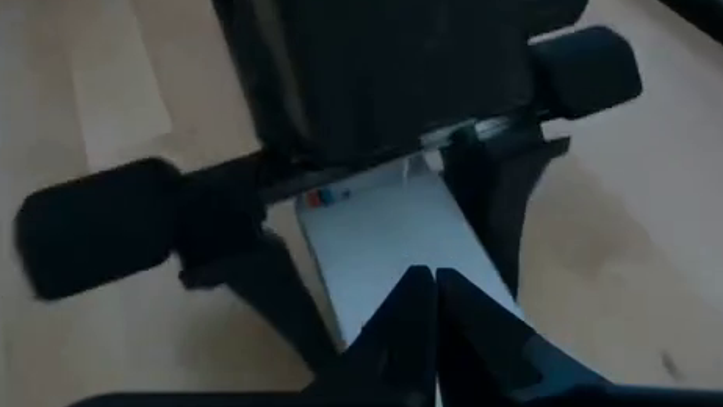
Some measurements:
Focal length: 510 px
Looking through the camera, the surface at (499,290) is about 151 millimeters away.
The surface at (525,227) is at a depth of 224 millimeters.
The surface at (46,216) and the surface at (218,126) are 153 millimeters apart.
